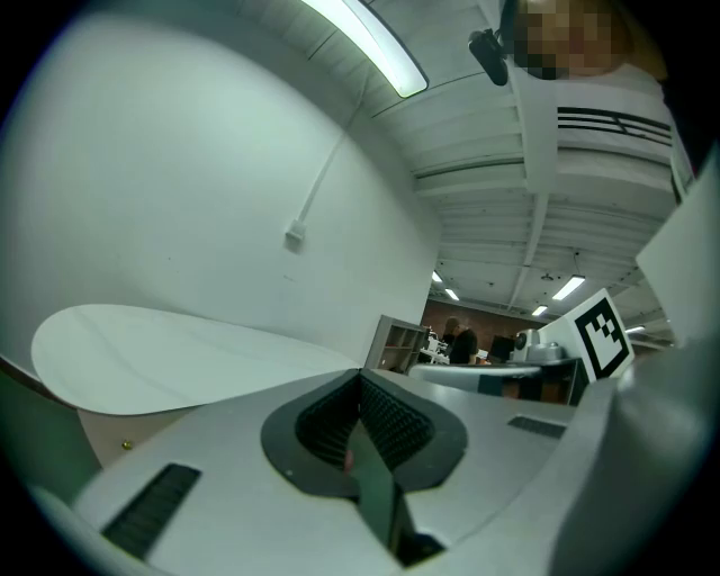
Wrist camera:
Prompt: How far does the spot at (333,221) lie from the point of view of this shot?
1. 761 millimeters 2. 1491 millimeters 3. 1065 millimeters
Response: 3

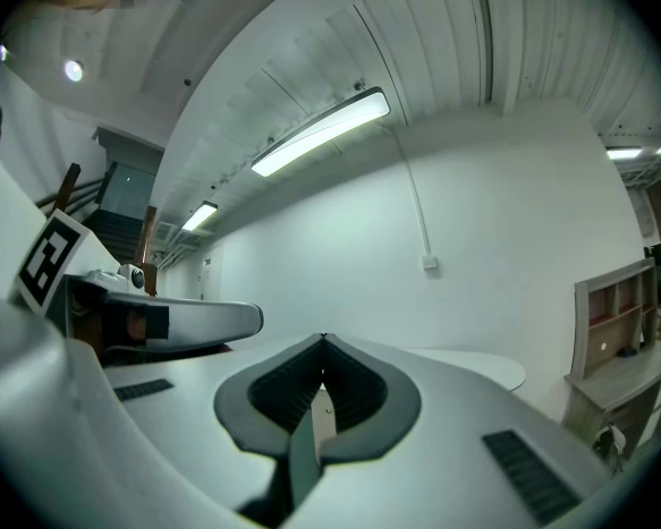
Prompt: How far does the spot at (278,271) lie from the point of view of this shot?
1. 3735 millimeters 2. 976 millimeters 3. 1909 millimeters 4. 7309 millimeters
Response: 3

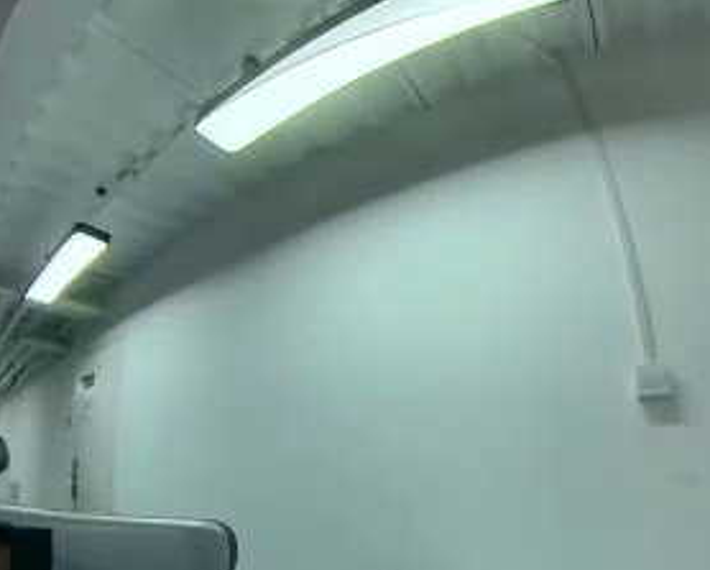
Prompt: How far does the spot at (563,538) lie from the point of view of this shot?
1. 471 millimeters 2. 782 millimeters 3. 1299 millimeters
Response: 2

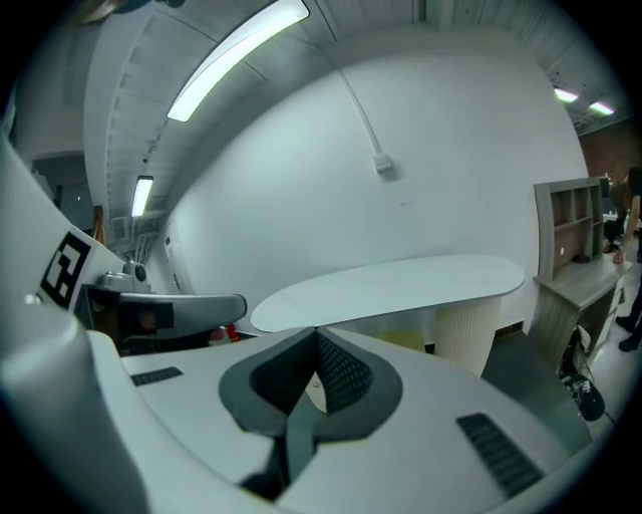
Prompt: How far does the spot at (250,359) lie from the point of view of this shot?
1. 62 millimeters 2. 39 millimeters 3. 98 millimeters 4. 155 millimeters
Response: 1

